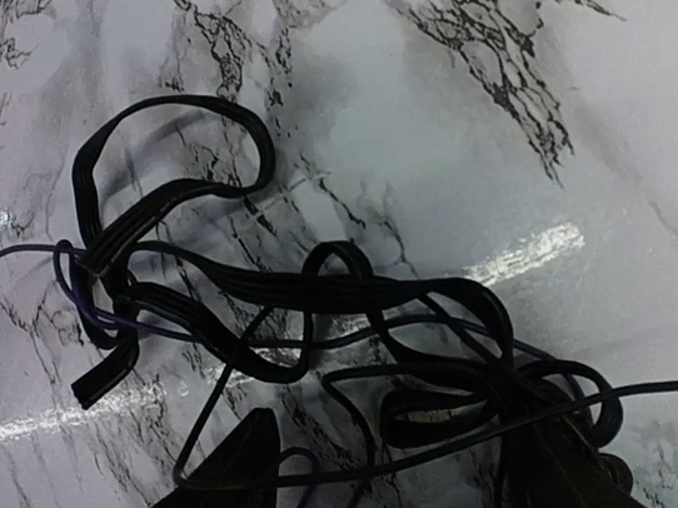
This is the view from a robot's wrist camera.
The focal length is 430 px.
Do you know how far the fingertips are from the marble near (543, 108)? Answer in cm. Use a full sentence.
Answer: The separation between the fingertips and the marble near (543, 108) measures 9.0 cm.
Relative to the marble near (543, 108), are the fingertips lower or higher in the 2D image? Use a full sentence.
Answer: In the 2D image, the fingertips appear lower than the marble near (543, 108).
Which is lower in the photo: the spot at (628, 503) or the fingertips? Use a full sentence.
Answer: The spot at (628, 503) is lower in the photo.
